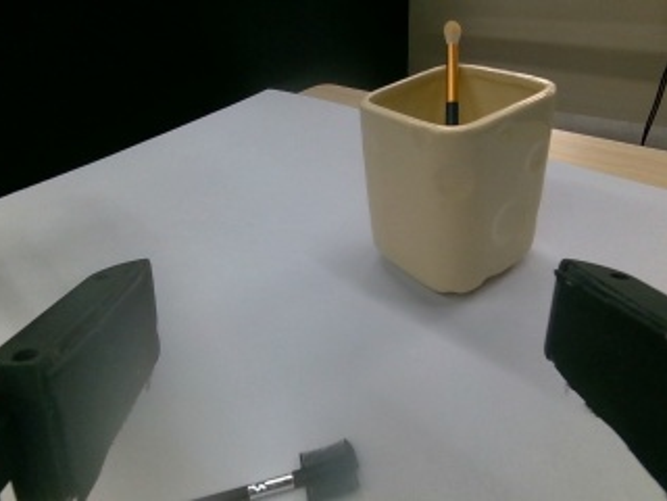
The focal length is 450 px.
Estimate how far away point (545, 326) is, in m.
0.244
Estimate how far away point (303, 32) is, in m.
1.045
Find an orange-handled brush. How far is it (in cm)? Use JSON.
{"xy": [451, 67], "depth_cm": 27.2}
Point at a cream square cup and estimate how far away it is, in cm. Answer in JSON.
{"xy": [457, 176], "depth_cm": 21.8}
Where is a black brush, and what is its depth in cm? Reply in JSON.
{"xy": [301, 472], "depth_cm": 20.2}
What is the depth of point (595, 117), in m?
1.305
